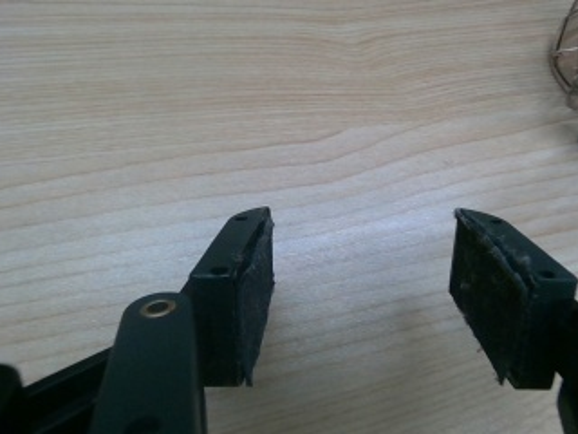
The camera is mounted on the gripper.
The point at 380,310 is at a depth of 11.5 cm.
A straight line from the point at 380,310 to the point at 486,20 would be 15.7 cm long.
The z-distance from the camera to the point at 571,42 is 15.4 cm.
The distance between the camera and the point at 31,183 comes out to 13.5 cm.
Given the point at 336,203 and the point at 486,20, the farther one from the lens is the point at 486,20.
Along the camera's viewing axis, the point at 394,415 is 10.2 cm out.
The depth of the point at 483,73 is 16.5 cm.
